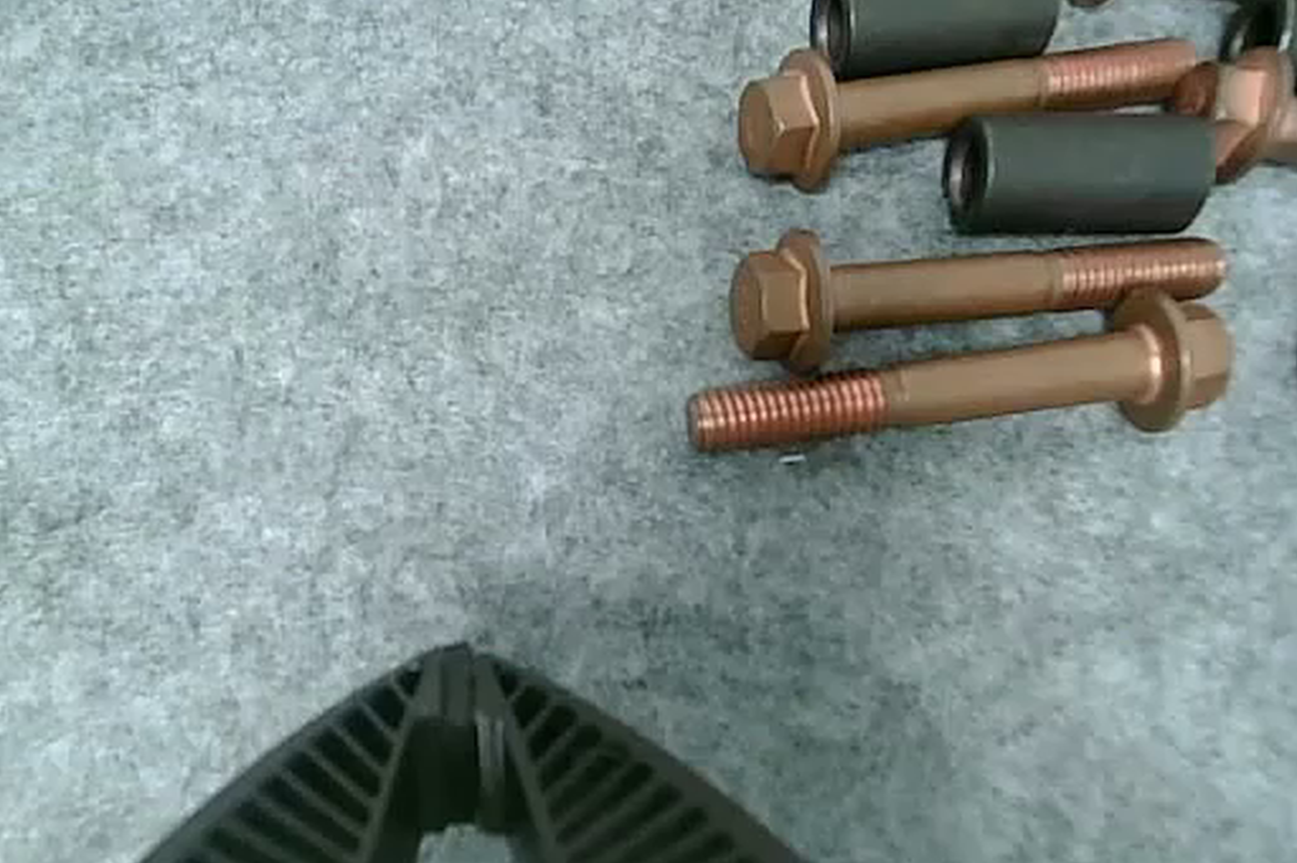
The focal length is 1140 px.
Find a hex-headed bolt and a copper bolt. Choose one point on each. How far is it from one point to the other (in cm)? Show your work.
Hex-headed bolt: pixel (1247, 95), depth: about 17.1 cm
Copper bolt: pixel (1163, 356), depth: about 16.1 cm
Offset across the image: about 4.4 cm
Depth offset = 17.1 - 16.1 = 1.0 cm
Straight-line distance = sqrt(offset across the image^2 + depth offset^2) = sqrt(4.4^2 + 1.0^2) = 4.5 cm
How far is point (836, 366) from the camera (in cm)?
17.4
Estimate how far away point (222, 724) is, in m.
0.15
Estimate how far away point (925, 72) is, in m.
0.18
